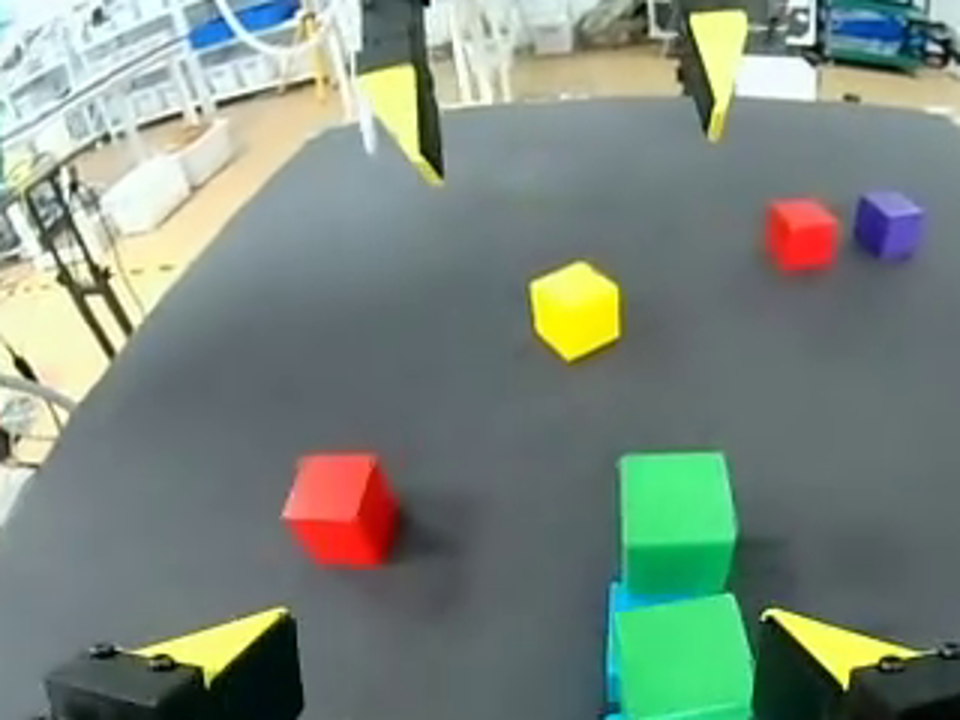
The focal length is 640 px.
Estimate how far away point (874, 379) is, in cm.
27.1
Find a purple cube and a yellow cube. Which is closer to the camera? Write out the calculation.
Purple cube: at (886, 217), depth ≈ 32.3 cm
Yellow cube: at (574, 301), depth ≈ 28.6 cm
Depths: 28.6 < 32.3
Answer: yellow cube
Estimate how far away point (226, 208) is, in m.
2.478
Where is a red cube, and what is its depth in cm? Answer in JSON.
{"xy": [340, 511], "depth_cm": 21.1}
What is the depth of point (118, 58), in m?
3.658
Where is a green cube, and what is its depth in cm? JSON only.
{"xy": [682, 652], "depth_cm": 13.5}
